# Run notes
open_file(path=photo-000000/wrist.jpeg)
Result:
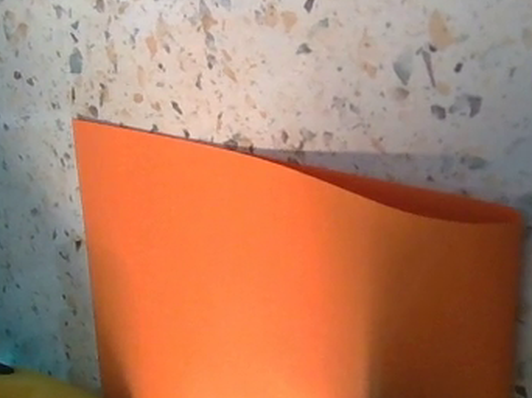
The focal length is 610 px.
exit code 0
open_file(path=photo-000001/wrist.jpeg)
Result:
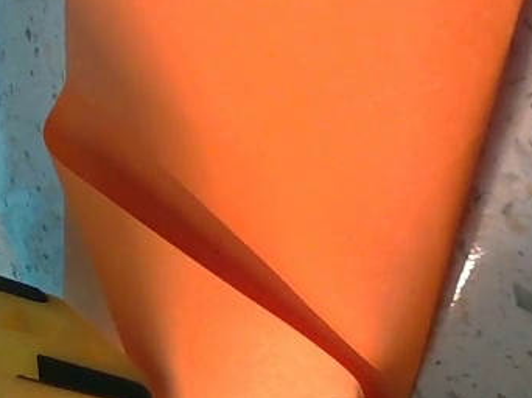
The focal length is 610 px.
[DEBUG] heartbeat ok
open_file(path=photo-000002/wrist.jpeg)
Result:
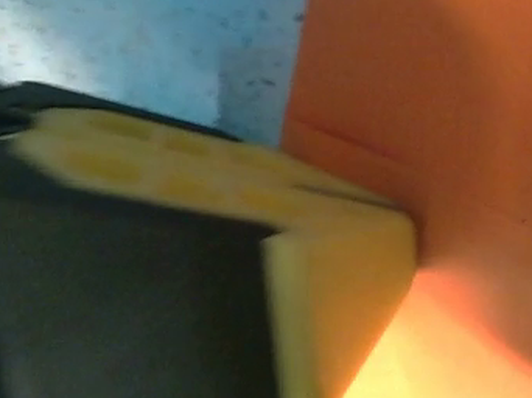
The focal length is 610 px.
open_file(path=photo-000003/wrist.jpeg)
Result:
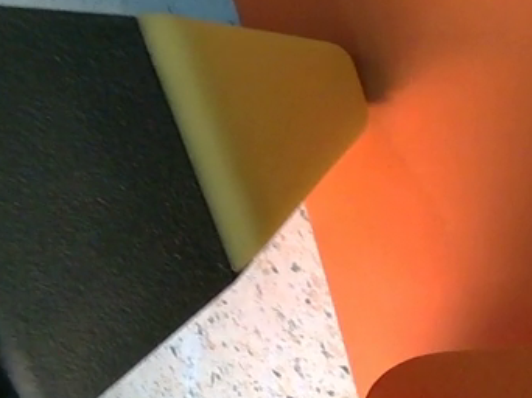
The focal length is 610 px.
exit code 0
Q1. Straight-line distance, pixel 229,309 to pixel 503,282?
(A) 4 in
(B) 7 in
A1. (A)

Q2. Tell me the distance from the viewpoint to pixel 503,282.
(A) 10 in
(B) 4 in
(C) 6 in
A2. (B)

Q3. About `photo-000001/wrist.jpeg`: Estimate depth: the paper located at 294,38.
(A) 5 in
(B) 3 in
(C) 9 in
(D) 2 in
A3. (B)

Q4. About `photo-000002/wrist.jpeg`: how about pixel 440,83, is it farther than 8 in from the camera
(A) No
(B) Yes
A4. (A)

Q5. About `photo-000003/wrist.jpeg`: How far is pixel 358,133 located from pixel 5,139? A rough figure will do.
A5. 2 in

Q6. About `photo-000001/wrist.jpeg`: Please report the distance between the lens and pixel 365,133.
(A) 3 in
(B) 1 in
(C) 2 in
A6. (A)

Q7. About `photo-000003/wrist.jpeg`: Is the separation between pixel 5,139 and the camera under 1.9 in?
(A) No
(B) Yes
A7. (A)

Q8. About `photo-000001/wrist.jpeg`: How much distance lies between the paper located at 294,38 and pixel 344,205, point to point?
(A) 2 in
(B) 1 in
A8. (B)

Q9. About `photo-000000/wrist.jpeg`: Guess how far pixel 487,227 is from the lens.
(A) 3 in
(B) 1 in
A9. (A)

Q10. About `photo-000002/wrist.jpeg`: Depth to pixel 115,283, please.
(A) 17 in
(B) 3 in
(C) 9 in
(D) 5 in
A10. (B)

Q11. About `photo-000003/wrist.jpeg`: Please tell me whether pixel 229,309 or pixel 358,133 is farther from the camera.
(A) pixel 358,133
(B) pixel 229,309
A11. (B)

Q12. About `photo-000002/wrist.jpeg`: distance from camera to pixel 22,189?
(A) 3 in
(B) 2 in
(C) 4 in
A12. (A)

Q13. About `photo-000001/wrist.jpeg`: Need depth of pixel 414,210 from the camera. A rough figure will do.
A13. 3 in

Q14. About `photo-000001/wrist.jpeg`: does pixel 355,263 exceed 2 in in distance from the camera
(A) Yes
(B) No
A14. (A)

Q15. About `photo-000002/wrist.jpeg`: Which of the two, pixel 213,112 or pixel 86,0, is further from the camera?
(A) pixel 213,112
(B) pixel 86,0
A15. (B)

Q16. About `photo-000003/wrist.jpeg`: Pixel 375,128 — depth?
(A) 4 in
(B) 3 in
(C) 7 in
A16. (A)

